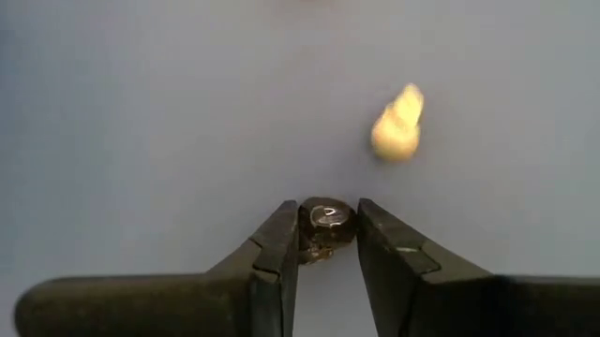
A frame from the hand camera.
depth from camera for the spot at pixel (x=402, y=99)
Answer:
about 10.9 cm
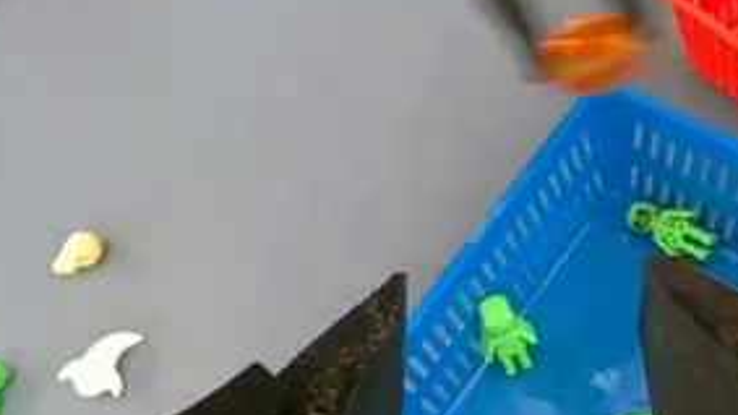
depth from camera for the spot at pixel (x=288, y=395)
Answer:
about 7.2 cm
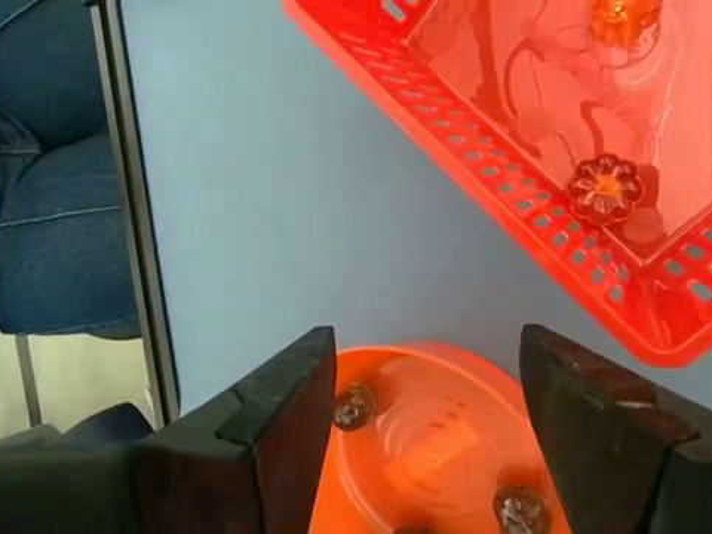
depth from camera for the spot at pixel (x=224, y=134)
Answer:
about 23.7 cm
